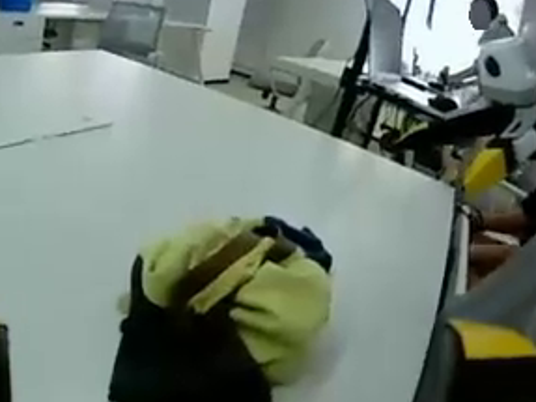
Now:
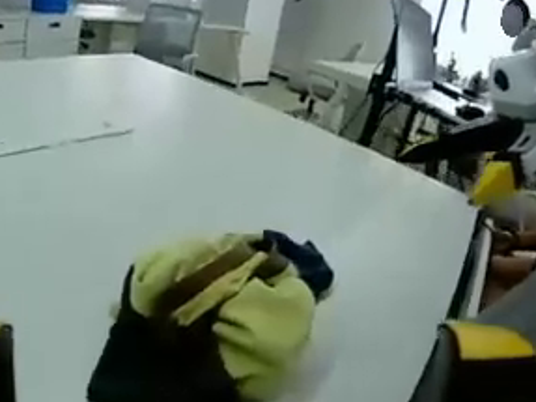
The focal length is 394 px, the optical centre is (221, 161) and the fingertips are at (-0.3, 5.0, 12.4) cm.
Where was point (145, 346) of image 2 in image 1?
[163, 335]
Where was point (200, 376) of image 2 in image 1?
[216, 363]
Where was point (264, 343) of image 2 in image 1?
[285, 324]
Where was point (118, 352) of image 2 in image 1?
[135, 343]
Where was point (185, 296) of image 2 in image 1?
[201, 283]
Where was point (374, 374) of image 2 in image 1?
[382, 354]
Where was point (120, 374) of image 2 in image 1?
[138, 364]
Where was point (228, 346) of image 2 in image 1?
[248, 331]
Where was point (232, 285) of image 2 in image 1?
[247, 269]
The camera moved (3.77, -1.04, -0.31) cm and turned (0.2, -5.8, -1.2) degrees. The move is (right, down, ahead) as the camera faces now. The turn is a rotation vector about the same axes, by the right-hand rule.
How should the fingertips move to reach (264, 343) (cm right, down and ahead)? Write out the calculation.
Same point in image 1: (285, 324)
Lens distortion: noticeable, but triangulation still works here
Without the rotation = (285, 324) rotated by (-0.2, 5.8, 1.2) degrees = (323, 331)
Parallax in x = 323 - 264 = 59 px
Pixels from centre = 323 - 221 = 102 px
Depth = (focal length * move right - pixels from centre * move ahead) / parallax = (394 * 3.77 - 102 * (-0.31)) / 59 = (1485.38 - (-31.62)) / 59 = 1517 / 59 = 25.7 cm
Right of the camera ≈ 3.1 cm
Down from the camera ≈ 12.8 cm
From the fingertips = (right, down, depth) - fingertips = (3.1, 12.8, 25.7) - (-0.3, 5.0, 12.4) = (3.4, 7.8, 13.3) cm
Between the fingers? no
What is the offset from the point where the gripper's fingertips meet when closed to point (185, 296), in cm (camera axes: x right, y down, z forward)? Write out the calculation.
Same point in image 1: (201, 283)
Lens distortion: small
Without the rotation = (201, 283) rotated by (-0.2, 5.8, 1.2) degrees = (238, 284)
Parallax in x = 238 - 185 = 53 px
Pixels from centre = 238 - 221 = 17 px
Depth = (focal length * move right - pixels from centre * move ahead) / parallax = (394 * 3.77 - 17 * (-0.31)) / 53 = (1485.38 - (-5.27)) / 53 = 1490.65 / 53 = 28.1 cm
Right of the camera ≈ -2.7 cm
Down from the camera ≈ 10.0 cm
From the fingertips = (right, down, depth) - fingertips = (-2.7, 10.0, 28.1) - (-0.3, 5.0, 12.4) = (-2.4, 5.0, 15.7) cm
Between the fingers? no
